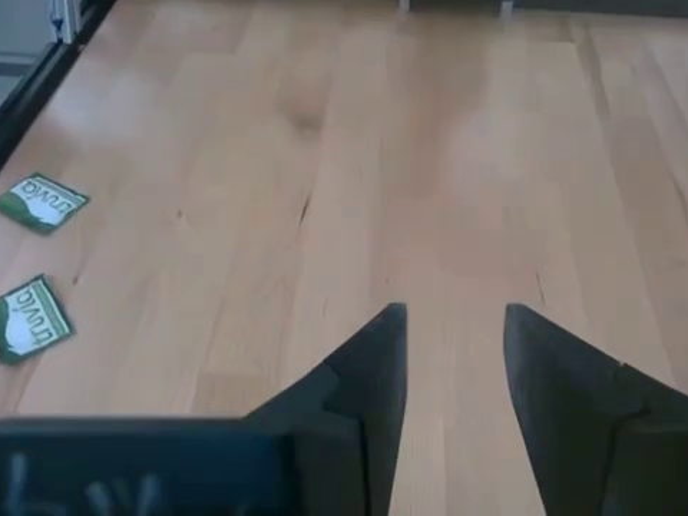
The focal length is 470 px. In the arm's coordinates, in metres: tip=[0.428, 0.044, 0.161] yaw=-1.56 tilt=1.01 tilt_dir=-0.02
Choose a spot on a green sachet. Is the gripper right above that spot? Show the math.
Green sachet: at (29, 324)
Where the gripper would land: (414, 484)
Offset right in the picture ≈ -0.231 m
Offset up in the picture ≈ 0.083 m
Picture right, in the arm's axes = (cos(yaw), sin(yaw)) = (cos(-1.56), sin(-1.56)) = (0.011, -1.000)
Picture up, in the arm's axes = (-sin(yaw), cos(yaw)) = (1.000, 0.011)
Move = offset right × picture right + offset up × picture up = -0.231 × (0.011, -1.000) + 0.083 × (1.000, 0.011) = (0.080, 0.232) m
Goal = tip + move = (0.428, 0.044) + (0.080, 0.232) = (0.508, 0.276) m
Distance to move = √(0.080² + 0.232²) = 0.245 m
Lined up (within 0.02 m)? 0.245 ≥ 0.02, so no
